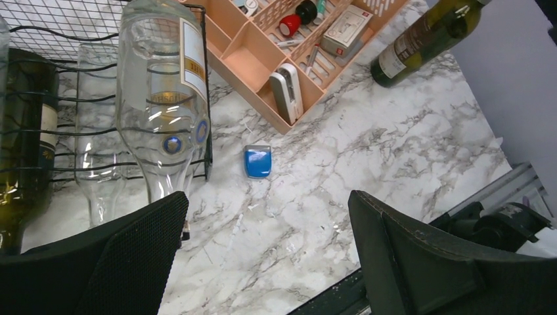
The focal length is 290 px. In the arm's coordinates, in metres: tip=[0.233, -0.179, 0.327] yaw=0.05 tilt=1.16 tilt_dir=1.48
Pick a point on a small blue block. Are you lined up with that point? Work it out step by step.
Small blue block: at (256, 152)
Spot straight below the gripper: (213, 224)
Offset right in the image ≈ 0.060 m
Offset up in the image ≈ 0.113 m
Image right, in the arm's axes = (cos(yaw), sin(yaw)) = (cos(0.05), sin(0.05)) = (0.999, 0.050)
Image up, in the arm's axes = (-sin(yaw), cos(yaw)) = (-0.050, 0.999)
Move = offset right × image right + offset up × image up = 0.060 × (0.999, 0.050) + 0.113 × (-0.050, 0.999) = (0.054, 0.116) m
New position = tip + move = (0.233, -0.179) + (0.054, 0.116) = (0.287, -0.063) m
Length of the move = √(0.054² + 0.116²) = 0.128 m
Lined up (within 0.02 m)? 0.128 ≥ 0.02, so no
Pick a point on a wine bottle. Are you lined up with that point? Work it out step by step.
Wine bottle: at (29, 108)
Spot straight below the gripper: (213, 224)
Offset right in the image ≈ -0.230 m
Offset up in the image ≈ 0.131 m
Image right, in the arm's axes = (cos(yaw), sin(yaw)) = (cos(0.05), sin(0.05)) = (0.999, 0.050)
Image up, in the arm's axes = (-sin(yaw), cos(yaw)) = (-0.050, 0.999)
Move = offset right × image right + offset up × image up = -0.230 × (0.999, 0.050) + 0.131 × (-0.050, 0.999) = (-0.236, 0.119) m
New position = tip + move = (0.233, -0.179) + (-0.236, 0.119) = (-0.003, -0.060) m
Length of the move = √((-0.236)² + 0.119²) = 0.264 m
Lined up (within 0.02 m)? 0.264 ≥ 0.02, so no
